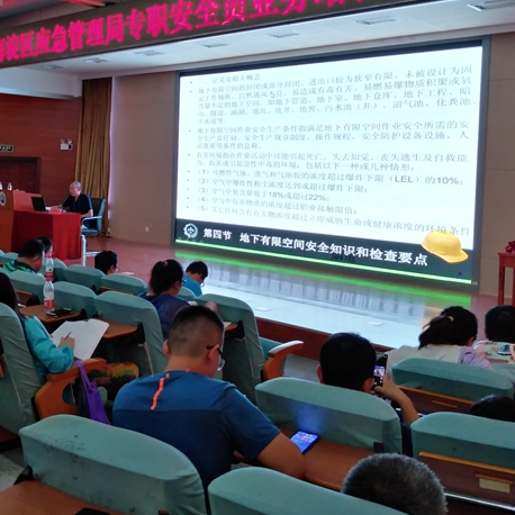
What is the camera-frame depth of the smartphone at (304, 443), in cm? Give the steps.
Edge pixels: (300, 451), (318, 435)
True size across the view ~ 8.0 cm
Size in pixels = sqrt((318 - 300)**2 + (451 - 435)**2) = 24 px
Focal length ~ 680 px
Distance = focal length * true size / size in pixels = 680 * 8.0 / 24 = 226.7 cm
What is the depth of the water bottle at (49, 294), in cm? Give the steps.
Edge pixels: (47, 280), (48, 312)
True size across the view ~ 21.9 cm
Size in pixels = sqrt((48 - 47)**2 + (312 - 280)**2) = 32 px
Distance = focal length * true size / size in pixels = 680 * 21.9 / 32 = 465.4 cm
